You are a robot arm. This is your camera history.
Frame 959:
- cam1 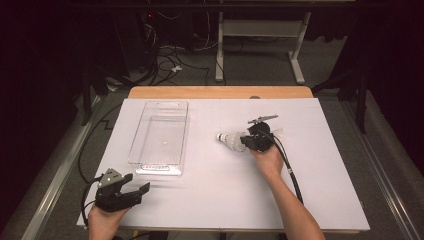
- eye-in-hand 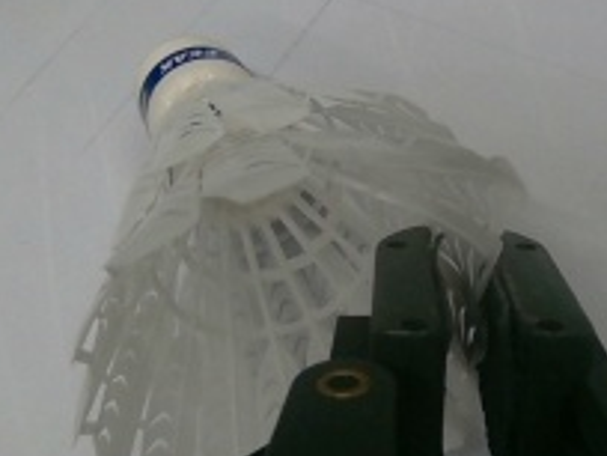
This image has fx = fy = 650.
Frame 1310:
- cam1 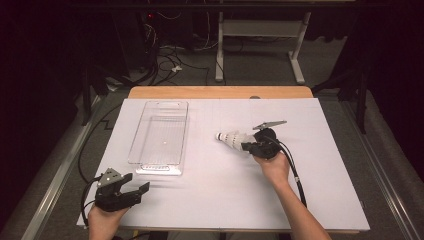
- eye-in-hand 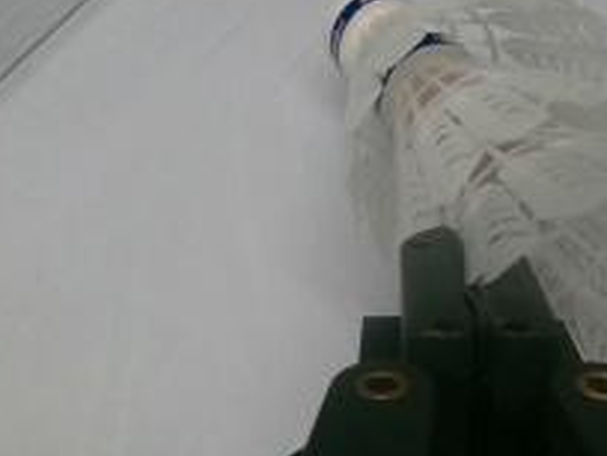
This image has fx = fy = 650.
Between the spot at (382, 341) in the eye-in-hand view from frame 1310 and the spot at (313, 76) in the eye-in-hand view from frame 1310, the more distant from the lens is the spot at (313, 76) in the eye-in-hand view from frame 1310.
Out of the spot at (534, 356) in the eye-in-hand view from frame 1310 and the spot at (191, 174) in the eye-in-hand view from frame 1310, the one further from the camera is the spot at (191, 174) in the eye-in-hand view from frame 1310.
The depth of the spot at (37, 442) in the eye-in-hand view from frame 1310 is 0.17 m.
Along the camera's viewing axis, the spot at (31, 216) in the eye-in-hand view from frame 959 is 0.17 m out.
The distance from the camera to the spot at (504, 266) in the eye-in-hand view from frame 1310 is 0.09 m.
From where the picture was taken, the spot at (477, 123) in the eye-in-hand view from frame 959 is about 0.15 m away.
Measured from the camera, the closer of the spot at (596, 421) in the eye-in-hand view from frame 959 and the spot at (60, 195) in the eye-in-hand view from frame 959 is the spot at (596, 421) in the eye-in-hand view from frame 959.
